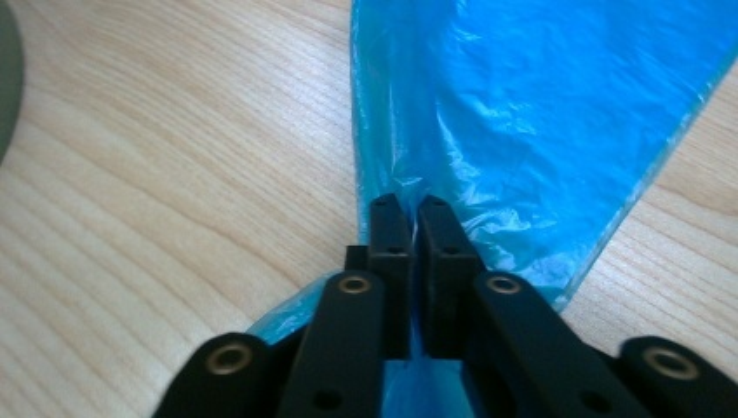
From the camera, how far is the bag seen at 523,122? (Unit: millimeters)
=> 102 mm
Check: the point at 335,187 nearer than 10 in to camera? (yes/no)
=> Yes
